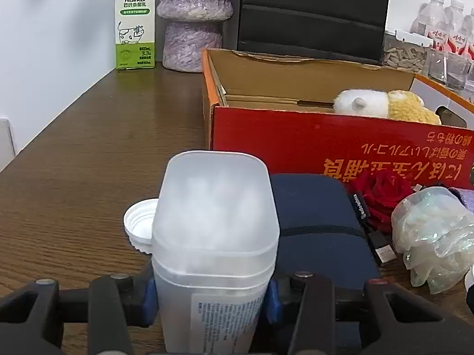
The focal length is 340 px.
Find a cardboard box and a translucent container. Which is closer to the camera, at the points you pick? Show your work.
Cardboard box: at (274, 92), depth ≈ 45.5 cm
Translucent container: at (216, 224), depth ≈ 10.5 cm
Comparison: 10.5 < 45.5
Closer: translucent container
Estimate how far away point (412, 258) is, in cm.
17.7
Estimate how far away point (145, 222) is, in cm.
21.3
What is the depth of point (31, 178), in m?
0.28
